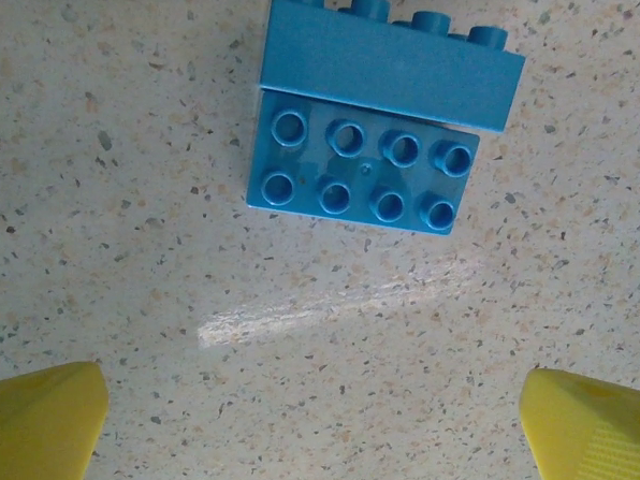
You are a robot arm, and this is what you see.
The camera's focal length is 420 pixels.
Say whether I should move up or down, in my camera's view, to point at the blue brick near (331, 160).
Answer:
Up.
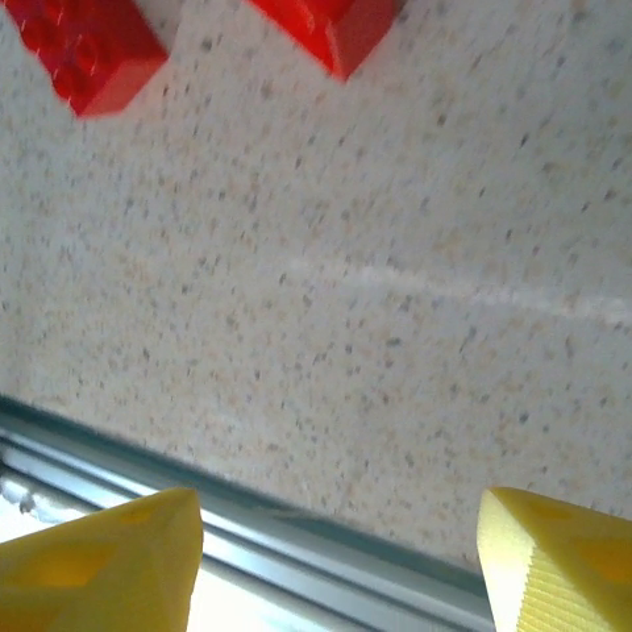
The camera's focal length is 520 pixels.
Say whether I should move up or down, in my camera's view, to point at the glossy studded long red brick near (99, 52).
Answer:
Up.
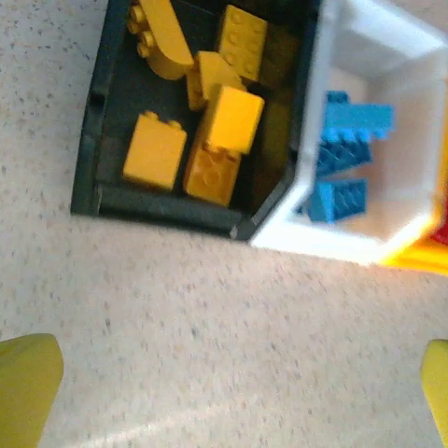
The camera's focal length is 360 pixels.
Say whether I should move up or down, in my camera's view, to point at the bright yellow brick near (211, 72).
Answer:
Up.
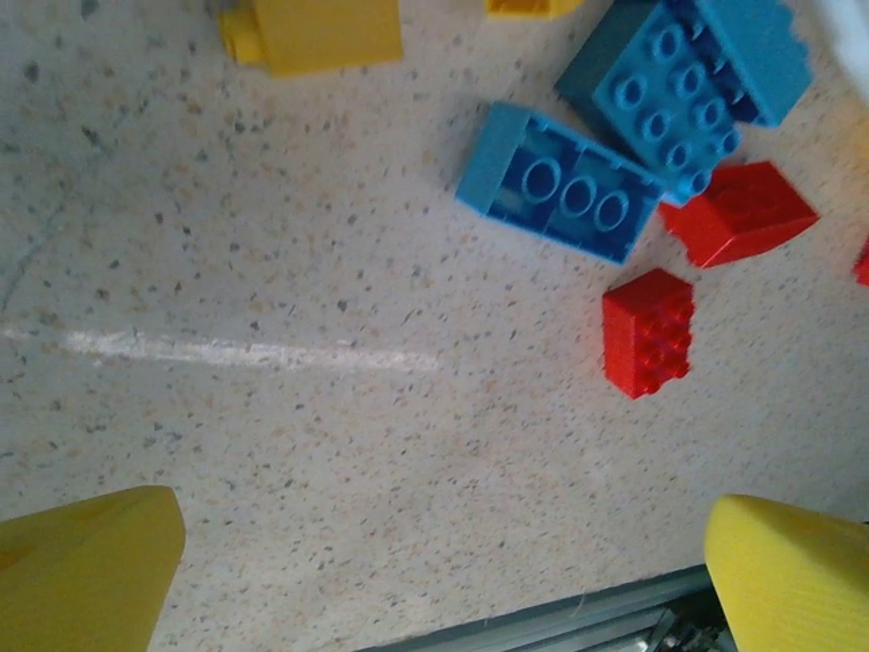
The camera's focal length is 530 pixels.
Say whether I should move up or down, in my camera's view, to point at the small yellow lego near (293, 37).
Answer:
Up.
